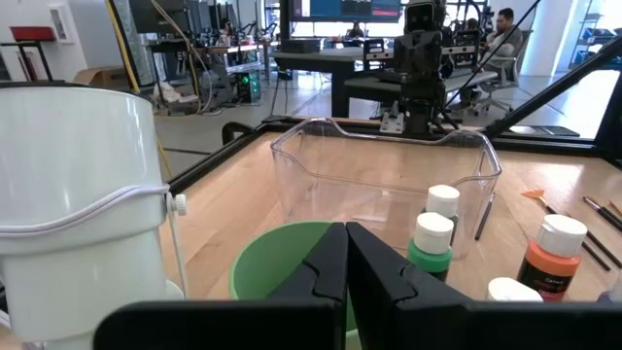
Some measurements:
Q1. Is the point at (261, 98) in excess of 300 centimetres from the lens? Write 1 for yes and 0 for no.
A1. 1

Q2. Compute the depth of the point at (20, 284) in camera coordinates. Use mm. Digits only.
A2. 182

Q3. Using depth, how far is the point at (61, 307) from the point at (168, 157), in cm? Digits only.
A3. 299.4

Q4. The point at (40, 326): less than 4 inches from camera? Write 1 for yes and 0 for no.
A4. 0

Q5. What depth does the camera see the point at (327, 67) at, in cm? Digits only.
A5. 120.6

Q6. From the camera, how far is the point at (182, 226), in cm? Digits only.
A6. 41.4

